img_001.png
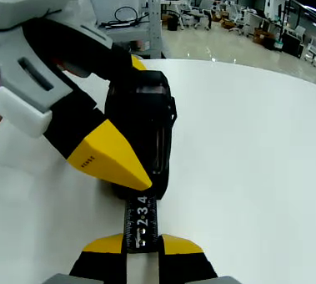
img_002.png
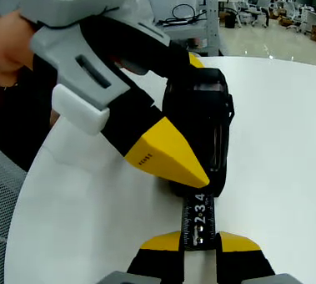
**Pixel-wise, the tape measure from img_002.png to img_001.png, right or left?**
left

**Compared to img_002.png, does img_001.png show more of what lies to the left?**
no

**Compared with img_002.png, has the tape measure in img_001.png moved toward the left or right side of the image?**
left

